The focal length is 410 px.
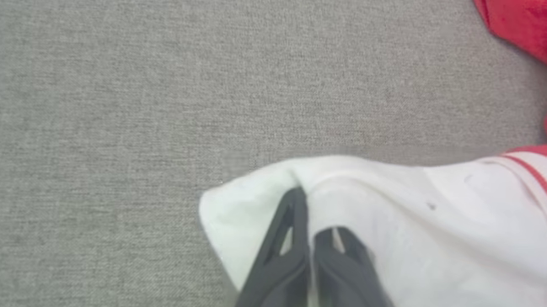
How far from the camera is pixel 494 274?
0.108 m

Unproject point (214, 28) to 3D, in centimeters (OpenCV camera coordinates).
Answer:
(-3.0, -6.6, 22.4)

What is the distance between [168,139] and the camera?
7.45 inches

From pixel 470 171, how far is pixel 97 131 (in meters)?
0.153

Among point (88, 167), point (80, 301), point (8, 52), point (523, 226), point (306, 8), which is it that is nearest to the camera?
point (523, 226)

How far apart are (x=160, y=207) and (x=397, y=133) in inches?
4.55

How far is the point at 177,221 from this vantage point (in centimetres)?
17.3

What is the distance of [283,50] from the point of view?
0.221m

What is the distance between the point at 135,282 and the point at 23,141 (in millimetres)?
78

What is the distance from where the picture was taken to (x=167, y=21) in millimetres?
223

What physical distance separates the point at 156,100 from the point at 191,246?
71 millimetres

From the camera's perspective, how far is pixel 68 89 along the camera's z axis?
19.8 cm

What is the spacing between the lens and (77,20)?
0.716ft

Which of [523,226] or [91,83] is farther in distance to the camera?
[91,83]

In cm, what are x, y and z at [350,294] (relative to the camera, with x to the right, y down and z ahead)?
(1.3, 2.5, 7.0)

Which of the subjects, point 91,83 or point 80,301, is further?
point 91,83

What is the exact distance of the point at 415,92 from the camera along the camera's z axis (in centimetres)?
21.6

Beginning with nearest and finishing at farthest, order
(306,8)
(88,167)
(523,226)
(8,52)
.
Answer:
(523,226)
(88,167)
(8,52)
(306,8)

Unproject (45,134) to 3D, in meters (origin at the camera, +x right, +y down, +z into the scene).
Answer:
(-0.095, -0.008, 0.186)

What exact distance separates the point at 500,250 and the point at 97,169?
15.5 centimetres

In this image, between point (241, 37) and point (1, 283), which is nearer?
point (1, 283)

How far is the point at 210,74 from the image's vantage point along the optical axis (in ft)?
0.684
